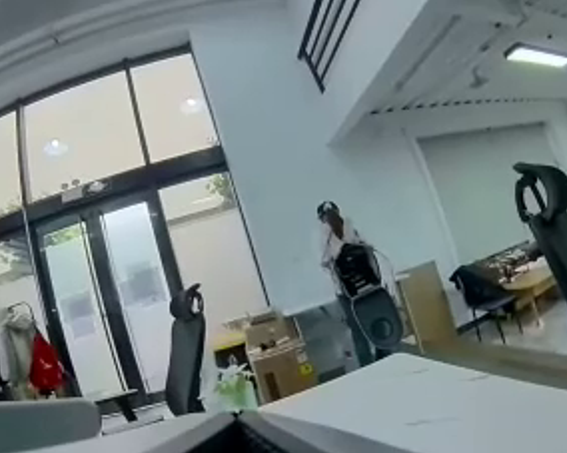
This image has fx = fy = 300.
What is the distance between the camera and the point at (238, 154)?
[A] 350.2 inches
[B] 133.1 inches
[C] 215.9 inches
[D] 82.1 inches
[B] 133.1 inches
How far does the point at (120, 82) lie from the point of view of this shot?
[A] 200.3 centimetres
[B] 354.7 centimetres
[B] 354.7 centimetres
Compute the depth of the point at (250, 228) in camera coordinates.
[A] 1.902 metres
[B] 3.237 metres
[B] 3.237 metres
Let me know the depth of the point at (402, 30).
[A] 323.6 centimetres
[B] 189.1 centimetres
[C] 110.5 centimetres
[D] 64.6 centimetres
[B] 189.1 centimetres
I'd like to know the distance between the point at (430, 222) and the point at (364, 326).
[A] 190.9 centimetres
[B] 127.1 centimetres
[A] 190.9 centimetres
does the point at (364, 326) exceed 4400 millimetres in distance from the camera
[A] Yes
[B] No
[B] No
